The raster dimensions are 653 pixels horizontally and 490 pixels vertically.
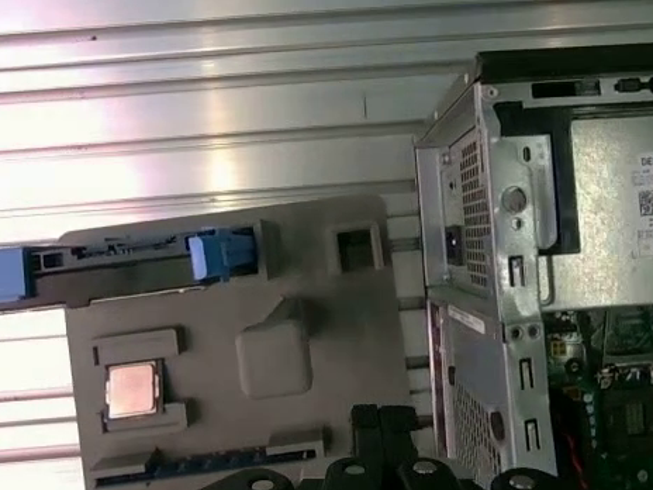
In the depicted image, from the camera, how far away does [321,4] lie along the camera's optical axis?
37.9 cm

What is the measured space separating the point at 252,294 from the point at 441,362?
12.8 cm

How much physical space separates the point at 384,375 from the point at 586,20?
0.283 m

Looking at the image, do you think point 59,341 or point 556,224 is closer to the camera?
point 556,224

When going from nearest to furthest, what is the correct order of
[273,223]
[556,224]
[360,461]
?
[360,461] → [556,224] → [273,223]

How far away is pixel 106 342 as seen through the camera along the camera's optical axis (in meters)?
0.365

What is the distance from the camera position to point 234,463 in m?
0.353

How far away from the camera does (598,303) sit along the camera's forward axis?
8.62 inches

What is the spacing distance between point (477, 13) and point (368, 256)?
187 millimetres

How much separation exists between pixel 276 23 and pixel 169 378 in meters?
0.249

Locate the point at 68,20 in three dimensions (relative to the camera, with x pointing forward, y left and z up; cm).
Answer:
(38.1, 17.8, 15.5)

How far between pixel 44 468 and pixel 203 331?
142 mm

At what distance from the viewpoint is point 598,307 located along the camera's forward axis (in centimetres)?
22.0

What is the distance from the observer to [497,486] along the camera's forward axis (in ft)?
0.357

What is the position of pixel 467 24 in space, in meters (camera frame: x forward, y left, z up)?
(0.378, -0.099, 0.153)

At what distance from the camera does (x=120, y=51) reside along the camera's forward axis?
38.1cm

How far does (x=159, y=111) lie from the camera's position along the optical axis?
381 millimetres

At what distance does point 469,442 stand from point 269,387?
0.110 m

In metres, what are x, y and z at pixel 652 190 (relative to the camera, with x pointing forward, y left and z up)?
(0.218, -0.131, 0.022)

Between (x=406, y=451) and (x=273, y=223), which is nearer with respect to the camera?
(x=406, y=451)

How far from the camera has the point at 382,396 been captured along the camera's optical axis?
1.226ft

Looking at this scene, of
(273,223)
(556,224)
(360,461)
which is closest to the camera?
(360,461)
